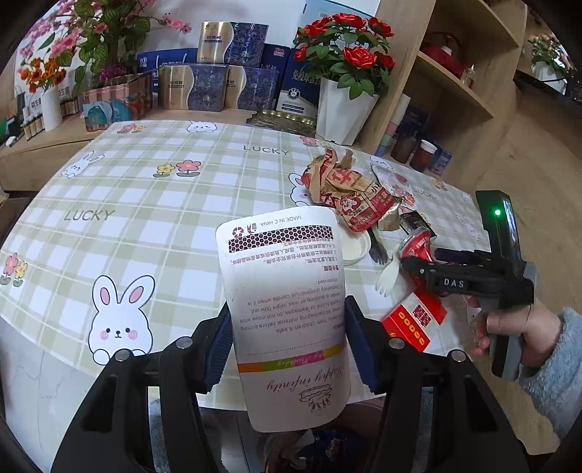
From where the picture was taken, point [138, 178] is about 28.0 centimetres away.
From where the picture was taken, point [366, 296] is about 23.8 centimetres away.
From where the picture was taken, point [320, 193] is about 28.7 centimetres away.
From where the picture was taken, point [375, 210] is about 27.9 centimetres away.
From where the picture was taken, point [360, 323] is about 8.9 centimetres away.
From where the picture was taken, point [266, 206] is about 30.0 centimetres away.
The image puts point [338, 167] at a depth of 29.5 centimetres.
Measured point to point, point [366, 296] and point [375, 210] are 11.4 centimetres apart.
